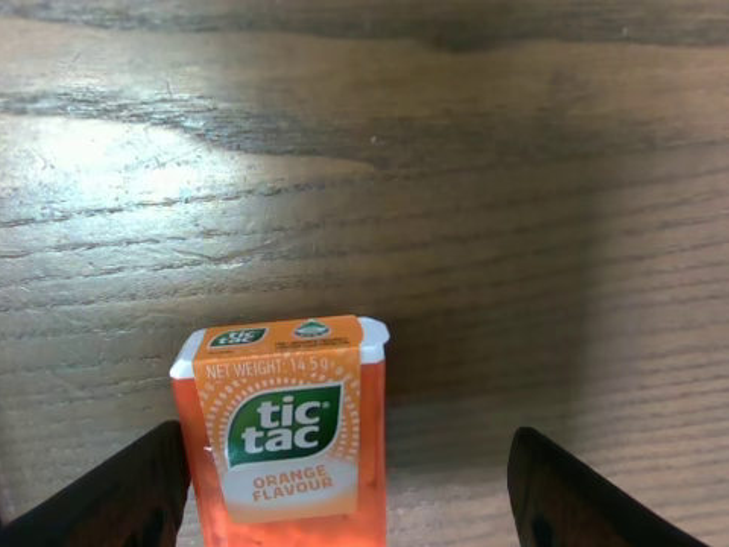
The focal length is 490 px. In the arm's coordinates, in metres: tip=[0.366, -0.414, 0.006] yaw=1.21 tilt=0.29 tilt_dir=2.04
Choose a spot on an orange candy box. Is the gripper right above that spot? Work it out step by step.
Orange candy box: at (286, 442)
Spot straight below the gripper: (339, 457)
Error right in the picture ≈ -0.010 m
Error up in the picture ≈ 0.009 m
Picture right, in the arm's axes = (cos(yaw), sin(yaw)) = (cos(1.21), sin(1.21)) = (0.353, 0.936)
Picture up, in the arm's axes = (-sin(yaw), cos(yaw)) = (-0.936, 0.353)
Move = error right × picture right + error up × picture up = -0.010 × (0.353, 0.936) + 0.009 × (-0.936, 0.353) = (-0.012, -0.006) m
New position = tip + move = (0.366, -0.414) + (-0.012, -0.006) = (0.354, -0.420) m
Distance to move = √((-0.012)² + (-0.006)²) = 0.013 m
Lined up (within 0.02 m)? 0.013 < 0.02, so yes
